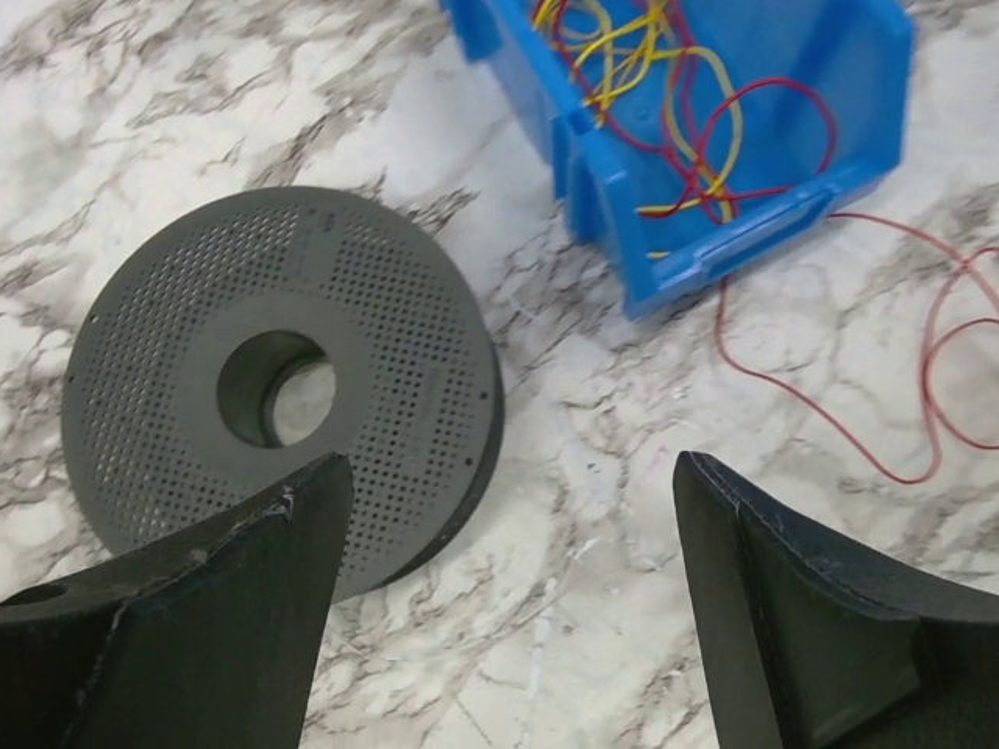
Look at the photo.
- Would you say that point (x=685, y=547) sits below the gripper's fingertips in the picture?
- yes
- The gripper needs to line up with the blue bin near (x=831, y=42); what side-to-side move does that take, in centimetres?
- right by 14.3 centimetres
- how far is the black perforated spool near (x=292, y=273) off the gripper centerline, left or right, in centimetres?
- left by 11.1 centimetres
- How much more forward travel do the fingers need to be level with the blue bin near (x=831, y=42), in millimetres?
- ~245 millimetres
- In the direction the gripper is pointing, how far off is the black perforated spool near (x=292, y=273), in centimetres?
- ~16.1 centimetres
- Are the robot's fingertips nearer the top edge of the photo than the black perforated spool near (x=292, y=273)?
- no
